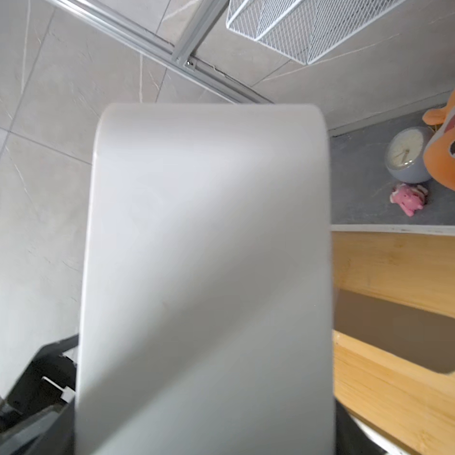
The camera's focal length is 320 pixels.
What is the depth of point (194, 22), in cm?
59.0
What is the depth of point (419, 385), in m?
0.177
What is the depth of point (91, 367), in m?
0.071
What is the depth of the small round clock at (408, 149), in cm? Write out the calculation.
Real size ≈ 8.7 cm
Endpoints: (407, 182), (409, 128)
Size in pixels = √((409 − 407)² + (182 − 128)²) = 54 px
Distance = focal length × real size / size in pixels = 320 × 8.7 / 54 = 51.6 cm
